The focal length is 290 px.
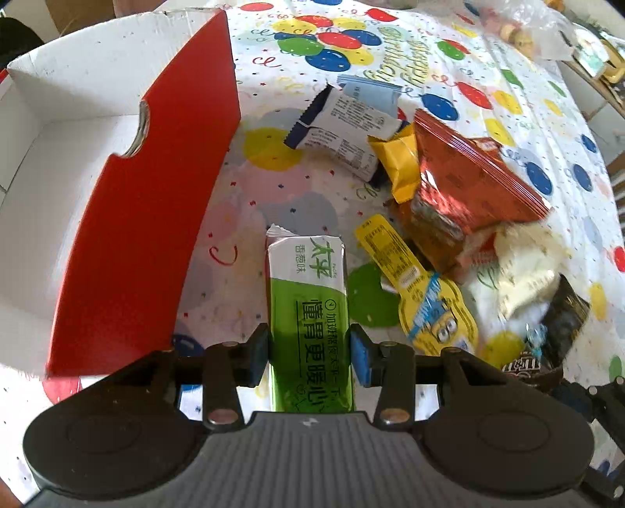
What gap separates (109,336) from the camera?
10.1cm

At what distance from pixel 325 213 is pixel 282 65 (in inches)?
6.92

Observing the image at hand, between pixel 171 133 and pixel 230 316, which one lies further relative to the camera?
pixel 230 316

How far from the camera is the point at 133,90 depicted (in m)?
0.19

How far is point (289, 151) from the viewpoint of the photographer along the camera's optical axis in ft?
0.71

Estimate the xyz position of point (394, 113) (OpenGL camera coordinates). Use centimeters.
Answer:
(7.1, 12.2, -21.5)

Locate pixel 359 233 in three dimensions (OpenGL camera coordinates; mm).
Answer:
(31, 17, -179)

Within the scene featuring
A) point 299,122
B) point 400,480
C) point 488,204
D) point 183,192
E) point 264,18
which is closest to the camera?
point 400,480

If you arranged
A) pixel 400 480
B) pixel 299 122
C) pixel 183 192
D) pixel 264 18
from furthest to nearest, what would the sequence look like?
pixel 264 18 → pixel 299 122 → pixel 183 192 → pixel 400 480

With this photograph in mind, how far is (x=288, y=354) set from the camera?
0.12 meters

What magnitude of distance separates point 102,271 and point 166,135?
0.07 meters

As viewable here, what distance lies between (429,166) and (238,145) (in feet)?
0.48

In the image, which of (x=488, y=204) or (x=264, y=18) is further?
(x=264, y=18)

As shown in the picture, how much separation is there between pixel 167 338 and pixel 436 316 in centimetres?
17.1

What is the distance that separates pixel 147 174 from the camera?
0.369ft

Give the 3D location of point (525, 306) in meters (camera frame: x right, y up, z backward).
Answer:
(0.181, -0.038, -0.193)

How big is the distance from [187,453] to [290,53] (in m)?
0.34

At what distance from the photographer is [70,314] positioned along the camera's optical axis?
0.07 m

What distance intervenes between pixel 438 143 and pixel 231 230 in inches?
5.51

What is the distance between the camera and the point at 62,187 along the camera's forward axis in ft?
0.63

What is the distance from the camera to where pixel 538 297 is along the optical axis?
0.16m

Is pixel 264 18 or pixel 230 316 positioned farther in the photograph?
pixel 264 18

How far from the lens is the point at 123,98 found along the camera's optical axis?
195 mm
